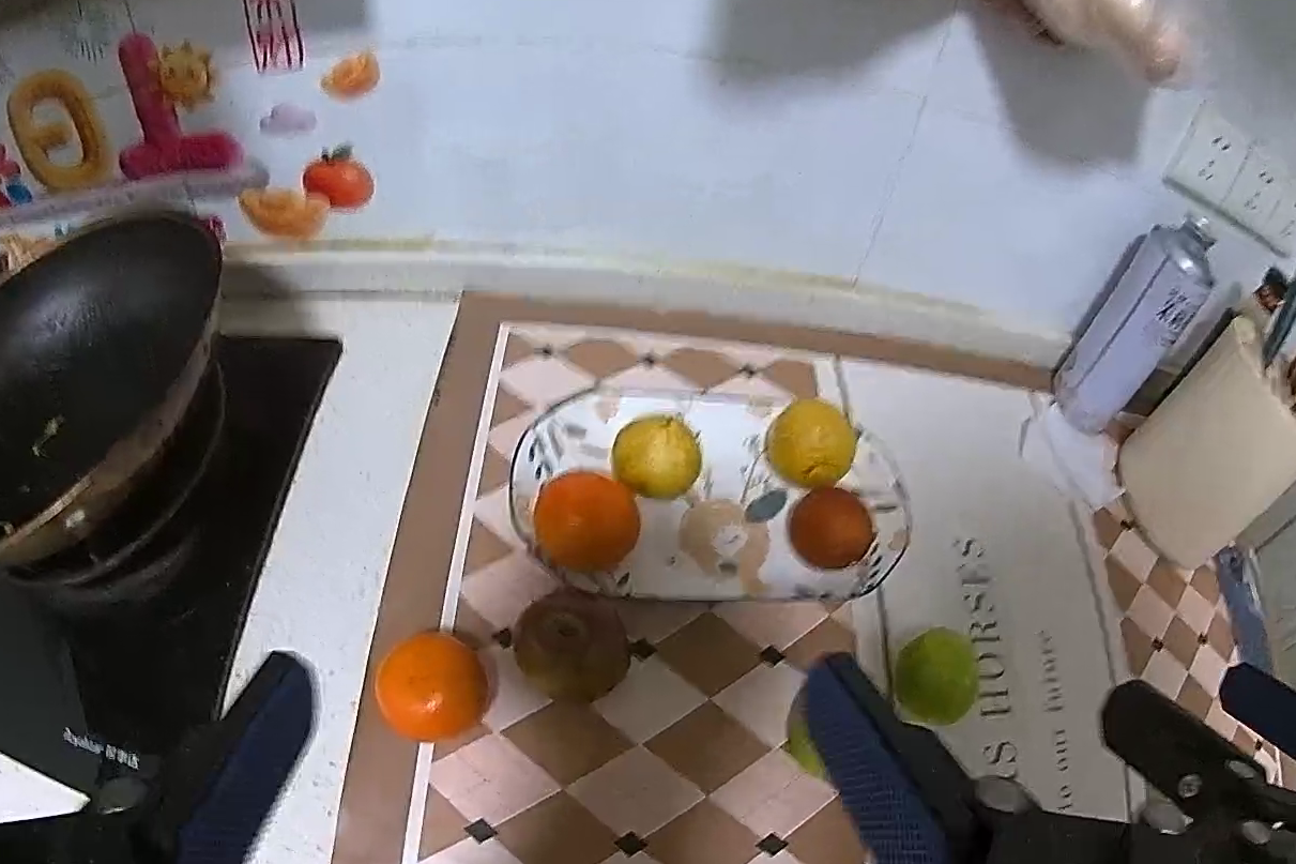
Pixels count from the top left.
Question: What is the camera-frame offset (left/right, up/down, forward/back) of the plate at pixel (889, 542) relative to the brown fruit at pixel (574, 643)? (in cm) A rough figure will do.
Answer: right: 22 cm, up: 4 cm, forward: 7 cm

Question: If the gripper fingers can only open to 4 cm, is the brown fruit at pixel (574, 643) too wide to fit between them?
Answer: yes

